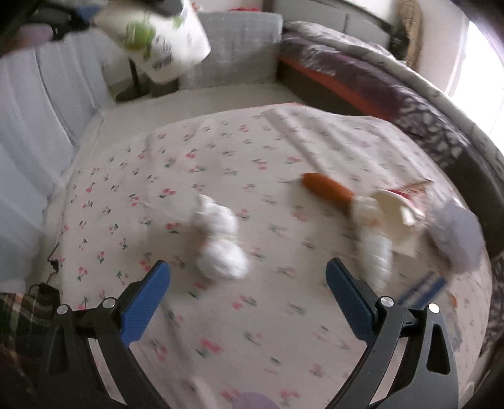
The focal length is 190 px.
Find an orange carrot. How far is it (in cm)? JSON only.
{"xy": [326, 188], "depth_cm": 18.9}
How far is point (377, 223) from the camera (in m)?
0.15
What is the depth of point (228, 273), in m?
0.13
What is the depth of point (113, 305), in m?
0.06
